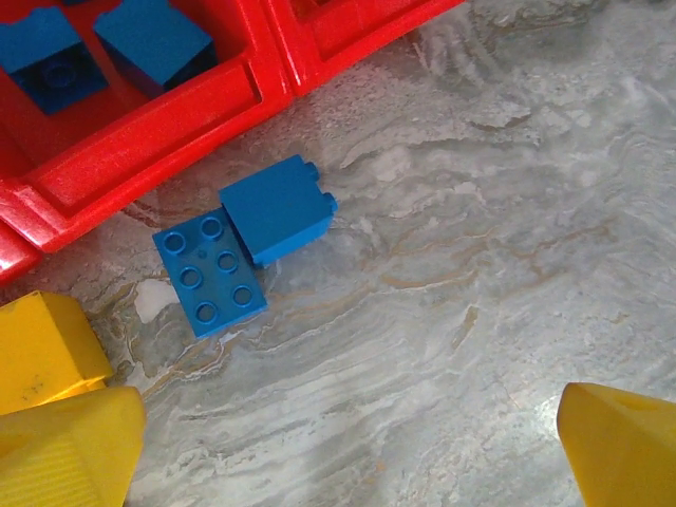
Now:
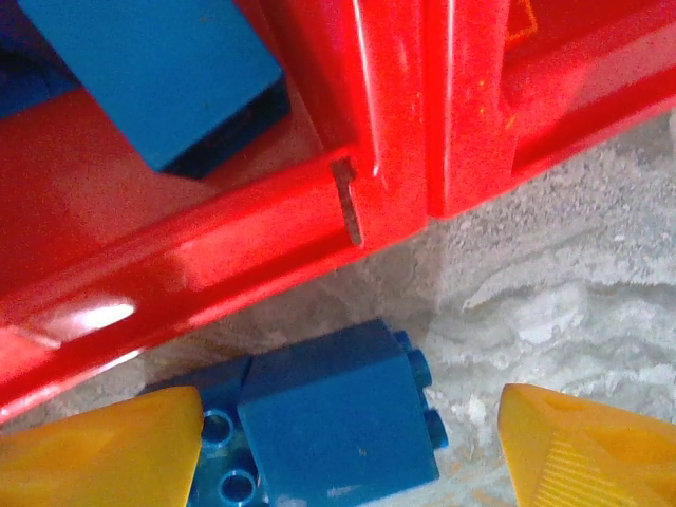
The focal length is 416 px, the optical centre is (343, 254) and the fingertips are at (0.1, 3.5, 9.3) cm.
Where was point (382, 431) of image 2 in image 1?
[300, 196]
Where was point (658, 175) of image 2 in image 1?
[425, 86]
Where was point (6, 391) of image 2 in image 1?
[102, 191]
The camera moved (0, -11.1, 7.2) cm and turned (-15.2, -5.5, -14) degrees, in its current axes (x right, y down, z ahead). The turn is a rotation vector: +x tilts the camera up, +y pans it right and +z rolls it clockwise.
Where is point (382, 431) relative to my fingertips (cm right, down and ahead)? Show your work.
Same point in image 1: (300, 196)
Lens distortion: small
With the camera's turn undone = (300, 196) rotated by (15.2, 5.5, 14) degrees = (369, 73)
Parallax in y = 73 - 431 = -358 px
Pixels from centre = 73 - 254 = -181 px
Depth = (focal length × move down - pixels from centre × move ahead) / parallax = (416 × (-11.1) - (-181) × 7.2) / (-358) = (-4617.6 - (-1303.2)) / (-358) = -3314.4 / (-358) = 9.3 cm
Right of the camera = (x - centre x) × depth / focal length = (382 - 343) × 9.3 / 416 = 0.9 cm
Down from the camera = (y - centre y) × depth / focal length = (431 - 254) × 9.3 / 416 = 4.0 cm
Offset = (right, down, depth) - fingertips = (0.9, 4.0, 9.3) - (0.1, 3.5, 9.3) = (0.8, 0.5, 0.0) cm
Between the fingers? yes
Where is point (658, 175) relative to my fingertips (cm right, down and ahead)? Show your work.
Same point in image 1: (425, 86)
Lens distortion: small
With the camera's turn undone = (425, 86) rotated by (15.2, 5.5, 14) degrees = (545, -32)
Parallax in y = -32 - 175 = -207 px
Pixels from centre = -32 - 254 = -286 px
Depth = (focal length × move down - pixels from centre × move ahead) / parallax = (416 × (-11.1) - (-286) × 7.2) / (-207) = (-4617.6 - (-2059.2)) / (-207) = -2558.4 / (-207) = 12.4 cm
Right of the camera ≈ 9.6 cm
Down from the camera ≈ -2.4 cm
Offset = (right, down, depth) - fingertips = (9.6, -2.4, 12.4) - (0.1, 3.5, 9.3) = (9.5, -5.9, 3.1) cm
Between the fingers? no
